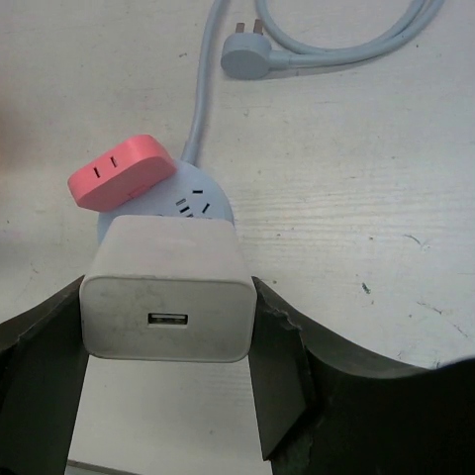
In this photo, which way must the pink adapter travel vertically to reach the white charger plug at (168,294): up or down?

down

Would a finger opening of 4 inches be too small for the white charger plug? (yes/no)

no

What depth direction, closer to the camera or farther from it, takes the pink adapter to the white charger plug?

closer

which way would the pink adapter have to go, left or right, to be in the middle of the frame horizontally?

right

